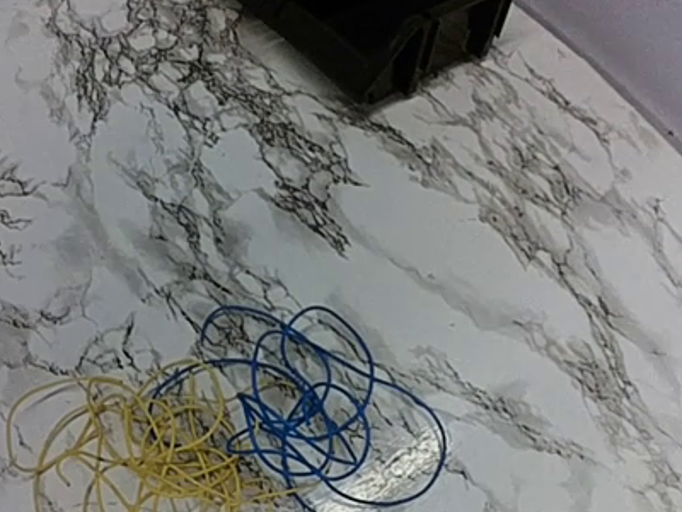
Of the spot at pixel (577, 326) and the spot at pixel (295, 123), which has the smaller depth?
The spot at pixel (577, 326).
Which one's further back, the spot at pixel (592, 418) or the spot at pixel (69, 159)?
The spot at pixel (69, 159).
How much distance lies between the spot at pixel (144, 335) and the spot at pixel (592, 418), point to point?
Approximately 0.271 m.
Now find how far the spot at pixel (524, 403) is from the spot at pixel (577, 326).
Approximately 0.068 m.
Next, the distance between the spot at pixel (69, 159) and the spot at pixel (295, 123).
Approximately 0.164 m.
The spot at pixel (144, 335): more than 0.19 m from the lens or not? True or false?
True.
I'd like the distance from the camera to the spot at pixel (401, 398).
Approximately 0.320 m.
